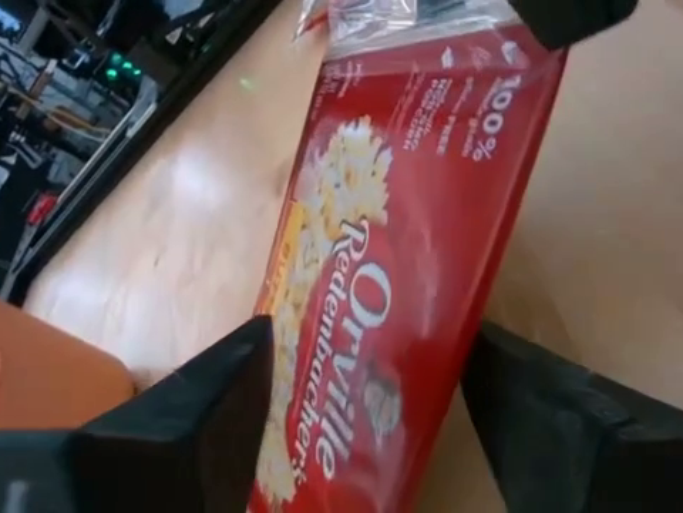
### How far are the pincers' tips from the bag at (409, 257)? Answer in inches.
1.0 inches

